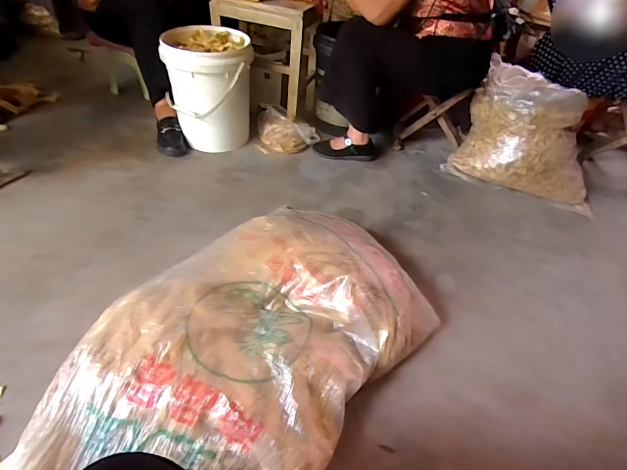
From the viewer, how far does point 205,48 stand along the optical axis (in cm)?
132.2

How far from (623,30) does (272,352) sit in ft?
5.17

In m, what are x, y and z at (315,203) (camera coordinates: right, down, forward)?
(0.007, -0.106, 1.245)

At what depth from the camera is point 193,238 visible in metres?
1.15

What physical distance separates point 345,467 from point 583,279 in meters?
0.91

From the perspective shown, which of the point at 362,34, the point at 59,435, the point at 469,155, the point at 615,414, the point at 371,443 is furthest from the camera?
the point at 469,155

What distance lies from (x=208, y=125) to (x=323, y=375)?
102.0cm

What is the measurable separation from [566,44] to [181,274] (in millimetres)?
1594

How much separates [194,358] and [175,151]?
0.94m

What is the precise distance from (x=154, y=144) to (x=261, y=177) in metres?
0.45

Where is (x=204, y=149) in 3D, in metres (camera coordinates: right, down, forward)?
(-0.406, -0.321, 1.392)

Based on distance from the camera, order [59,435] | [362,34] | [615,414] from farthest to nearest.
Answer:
[362,34] > [615,414] > [59,435]

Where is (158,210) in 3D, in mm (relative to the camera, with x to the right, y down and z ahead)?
(-486, -78, 1172)

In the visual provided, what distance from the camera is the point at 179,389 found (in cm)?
61.3

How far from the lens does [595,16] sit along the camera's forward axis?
1300mm

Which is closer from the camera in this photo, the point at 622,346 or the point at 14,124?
the point at 622,346

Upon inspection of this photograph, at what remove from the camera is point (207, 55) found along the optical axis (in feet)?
3.97

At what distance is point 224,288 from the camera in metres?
0.80

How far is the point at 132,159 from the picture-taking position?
1.36m

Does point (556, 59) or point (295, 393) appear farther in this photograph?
point (556, 59)

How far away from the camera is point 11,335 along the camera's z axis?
78.1 centimetres

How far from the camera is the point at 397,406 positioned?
29.74 inches

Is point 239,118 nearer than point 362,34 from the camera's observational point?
No
